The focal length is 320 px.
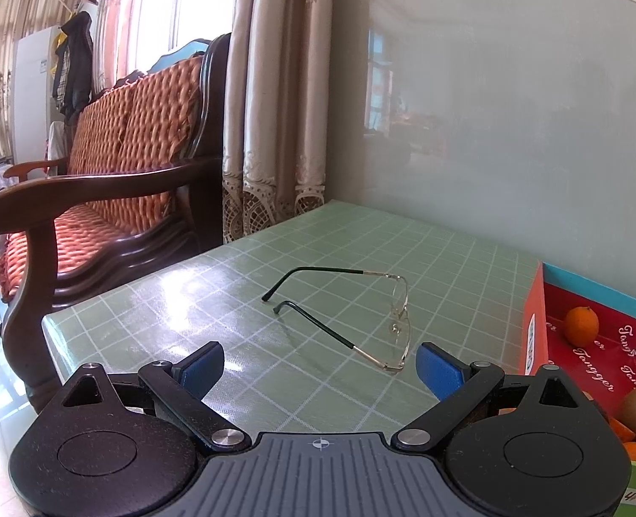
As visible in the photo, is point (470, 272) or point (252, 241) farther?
point (252, 241)

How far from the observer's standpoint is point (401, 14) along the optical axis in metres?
0.452

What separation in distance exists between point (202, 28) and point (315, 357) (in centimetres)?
115.4

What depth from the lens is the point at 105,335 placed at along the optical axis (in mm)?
219

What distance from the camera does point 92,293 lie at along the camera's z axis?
520 millimetres

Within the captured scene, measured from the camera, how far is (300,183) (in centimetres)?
62.0

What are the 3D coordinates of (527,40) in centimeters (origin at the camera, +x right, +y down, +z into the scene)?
(34.3, -36.7, 34.3)

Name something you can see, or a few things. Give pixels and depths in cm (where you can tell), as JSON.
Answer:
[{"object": "green checked tablecloth", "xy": [278, 247], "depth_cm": 39.3}, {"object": "wooden sofa", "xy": [109, 167]}]

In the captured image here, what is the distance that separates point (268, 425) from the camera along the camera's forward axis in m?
0.168

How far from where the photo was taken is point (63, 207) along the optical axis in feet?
1.297

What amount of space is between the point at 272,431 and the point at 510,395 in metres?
0.135

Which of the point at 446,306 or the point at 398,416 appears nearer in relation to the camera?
the point at 398,416

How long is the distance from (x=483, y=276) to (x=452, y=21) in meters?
0.447

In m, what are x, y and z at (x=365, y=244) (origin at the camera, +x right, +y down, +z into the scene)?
(0.064, -0.019, 0.423)

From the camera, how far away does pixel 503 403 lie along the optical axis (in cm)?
8.0

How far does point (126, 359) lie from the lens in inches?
7.89

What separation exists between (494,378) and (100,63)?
200.9cm

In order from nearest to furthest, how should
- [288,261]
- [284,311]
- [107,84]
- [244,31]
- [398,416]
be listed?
[398,416]
[284,311]
[288,261]
[244,31]
[107,84]
